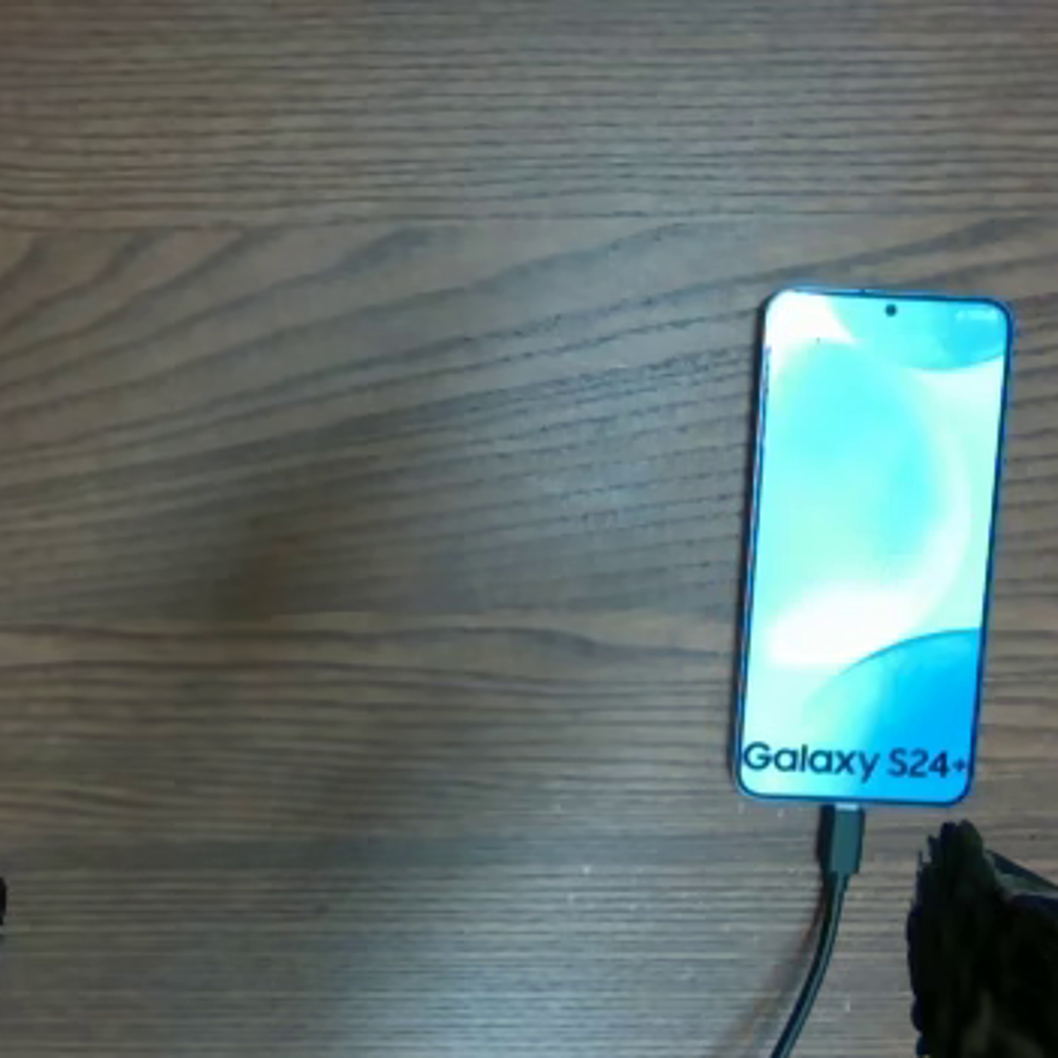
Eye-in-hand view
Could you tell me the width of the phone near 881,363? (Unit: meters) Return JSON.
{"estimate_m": 0.07}
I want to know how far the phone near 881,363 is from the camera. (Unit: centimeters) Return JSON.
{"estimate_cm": 30}
